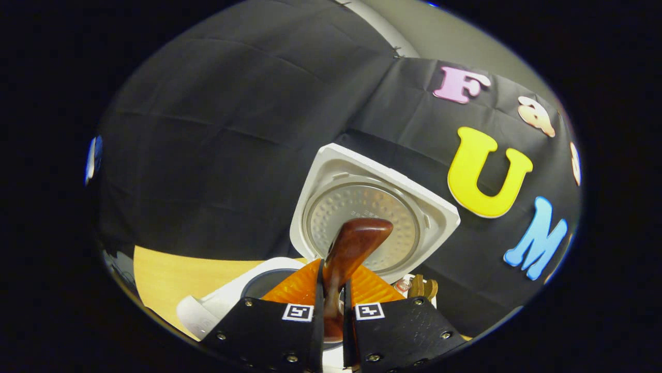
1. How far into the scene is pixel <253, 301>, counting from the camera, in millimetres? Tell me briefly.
From where the picture was taken, pixel <253, 301> is about 63 millimetres away.
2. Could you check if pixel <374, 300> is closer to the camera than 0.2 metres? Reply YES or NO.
YES
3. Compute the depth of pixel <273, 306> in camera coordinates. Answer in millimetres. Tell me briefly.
Pixel <273, 306> appears at a camera distance of 62 millimetres.
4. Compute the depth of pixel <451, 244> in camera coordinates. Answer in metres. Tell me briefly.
Along the camera's viewing axis, pixel <451, 244> is 0.432 metres out.
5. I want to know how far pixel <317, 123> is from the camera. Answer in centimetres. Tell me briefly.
The distance between the lens and pixel <317, 123> is 68.1 centimetres.
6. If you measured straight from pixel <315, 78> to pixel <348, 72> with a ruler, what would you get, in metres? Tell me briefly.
Taking depth into account, pixel <315, 78> and pixel <348, 72> are 0.172 metres apart.
